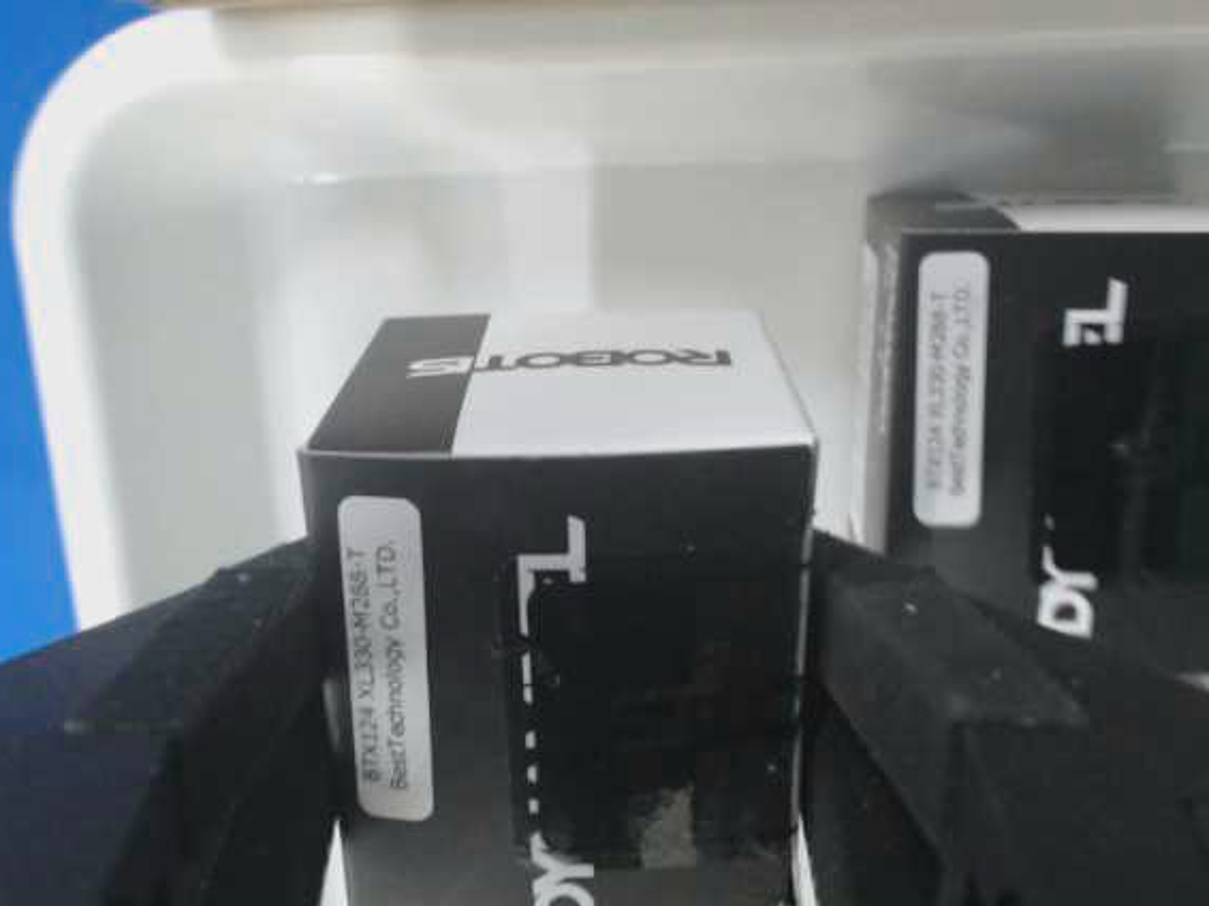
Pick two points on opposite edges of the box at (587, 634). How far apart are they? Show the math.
Real size ≈ 4.4 cm
Edge pixels: (330, 634), (804, 634)
Apparent size = 804 − 330 = 474 px
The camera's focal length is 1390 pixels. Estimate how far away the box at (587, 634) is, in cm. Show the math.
Distance from the camera = focal length × real size ÷ apparent size = 1390 × 4.4 ÷ 474 = 12.9 cm
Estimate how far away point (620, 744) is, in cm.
13.0
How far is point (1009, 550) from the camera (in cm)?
18.0
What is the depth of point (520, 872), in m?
0.14
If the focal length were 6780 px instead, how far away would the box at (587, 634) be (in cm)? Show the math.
Distance from the camera = focal length × real size ÷ apparent size = 6780 × 4.4 ÷ 474 = 62.9 cm
